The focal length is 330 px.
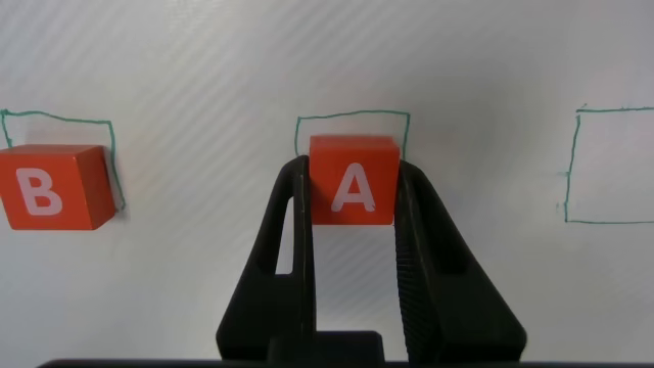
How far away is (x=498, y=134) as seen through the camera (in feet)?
0.415

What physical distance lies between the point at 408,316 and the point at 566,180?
3.79 inches

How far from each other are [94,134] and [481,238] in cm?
16.1

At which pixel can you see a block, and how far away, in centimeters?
[354, 194], 11.2 centimeters

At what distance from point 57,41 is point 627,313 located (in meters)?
0.265

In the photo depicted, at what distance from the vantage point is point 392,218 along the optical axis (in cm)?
11.5

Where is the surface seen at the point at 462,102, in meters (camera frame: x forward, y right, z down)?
(0.122, 0.053, -0.030)

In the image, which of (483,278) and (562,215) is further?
(562,215)

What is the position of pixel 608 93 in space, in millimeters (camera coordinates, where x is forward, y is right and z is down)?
(122, 108, -33)

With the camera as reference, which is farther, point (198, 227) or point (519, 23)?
point (198, 227)

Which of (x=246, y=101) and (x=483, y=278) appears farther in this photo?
(x=246, y=101)

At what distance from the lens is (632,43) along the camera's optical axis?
11.7cm

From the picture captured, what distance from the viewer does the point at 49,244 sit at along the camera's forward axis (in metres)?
0.137

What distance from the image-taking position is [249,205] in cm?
13.4

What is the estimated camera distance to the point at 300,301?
7.2cm

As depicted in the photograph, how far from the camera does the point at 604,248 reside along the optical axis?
0.472 feet

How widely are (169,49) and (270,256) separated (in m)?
0.082

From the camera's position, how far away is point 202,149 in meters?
0.126
